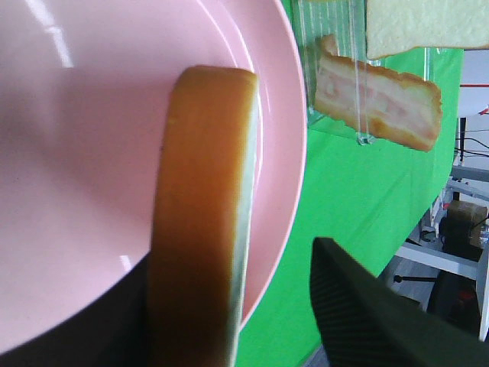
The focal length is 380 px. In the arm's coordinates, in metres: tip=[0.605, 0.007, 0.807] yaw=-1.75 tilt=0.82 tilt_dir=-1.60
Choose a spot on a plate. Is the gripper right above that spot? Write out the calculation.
Plate: pixel (90, 68)
Spot straight below the gripper: (122, 207)
Error right in the picture ≈ -0.009 m
Error up in the picture ≈ 0.059 m
Picture right, in the arm's axes = (cos(yaw), sin(yaw)) = (cos(-1.75), sin(-1.75)) = (-0.178, -0.984)
Picture up, in the arm's axes = (-sin(yaw), cos(yaw)) = (0.984, -0.178)
Move = error right * picture right + error up * picture up = -0.009 * (-0.178, -0.984) + 0.059 * (0.984, -0.178) = (0.060, -0.002) m
New position = tip + move = (0.605, 0.007) + (0.060, -0.002) = (0.665, 0.005) m
Length of the move = sqrt(0.060^2 + (-0.002)^2) = 0.060 m
Lined up (within 0.02 m)? 0.060 >= 0.02, so no
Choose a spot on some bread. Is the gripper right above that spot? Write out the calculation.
Bread: pixel (202, 200)
Spot straight below the gripper: (122, 207)
Error right in the picture ≈ -0.036 m (measured parallel to the ground, though from here the point appears right of the landing spot)
Error up in the picture ≈ 0.036 m
Picture right, in the arm's axes = (cos(yaw), sin(yaw)) = (cos(-1.75), sin(-1.75)) = (-0.178, -0.984)
Picture up, in the arm's axes = (-sin(yaw), cos(yaw)) = (0.984, -0.178)
Move = error right * picture right + error up * picture up = -0.036 * (-0.178, -0.984) + 0.036 * (0.984, -0.178) = (0.042, 0.029) m
New position = tip + move = (0.605, 0.007) + (0.042, 0.029) = (0.647, 0.036) m
Length of the move = sqrt(0.042^2 + 0.029^2) = 0.051 m
Lined up (within 0.02 m)? 0.051 >= 0.02, so no
